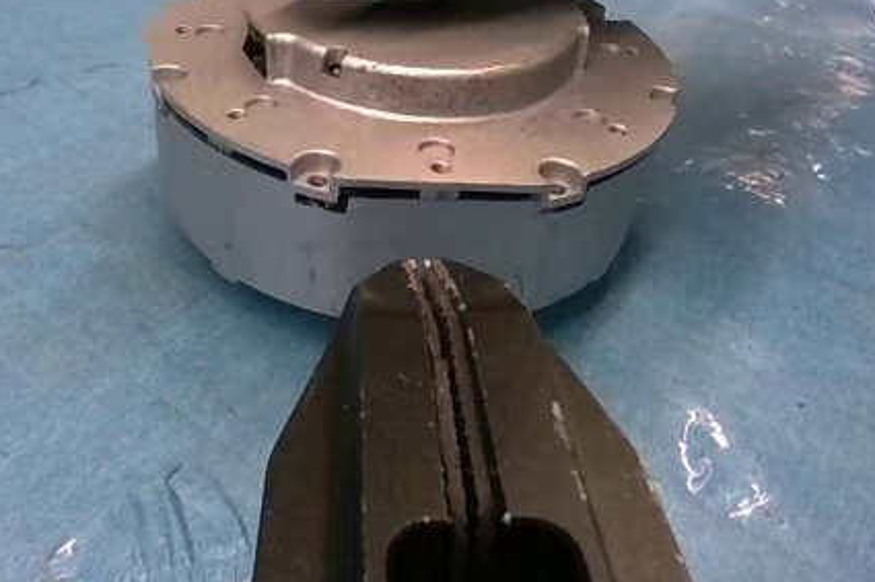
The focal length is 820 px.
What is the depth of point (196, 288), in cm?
14.5
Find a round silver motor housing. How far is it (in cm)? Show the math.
Position in the image: (344, 136)
Edge pixels: (160, 136), (648, 152)
Size in the image = √((648 − 160)² + (152 − 136)²) = 488 px
Actual size ≈ 7.6 cm
Depth = focal length × actual size / size in the image = 820 × 7.6 / 488 = 12.8 cm
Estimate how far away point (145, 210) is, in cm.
16.2
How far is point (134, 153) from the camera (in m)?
0.178
